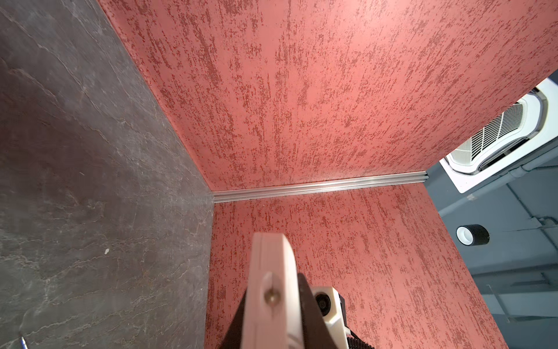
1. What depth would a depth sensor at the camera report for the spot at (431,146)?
27.6 inches
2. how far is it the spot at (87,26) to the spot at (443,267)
43.3 inches
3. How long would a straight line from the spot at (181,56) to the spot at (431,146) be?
32.0 inches
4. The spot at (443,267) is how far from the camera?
28.4 inches
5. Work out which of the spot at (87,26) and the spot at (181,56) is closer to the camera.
The spot at (87,26)
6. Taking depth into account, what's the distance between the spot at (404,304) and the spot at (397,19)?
30.5 inches
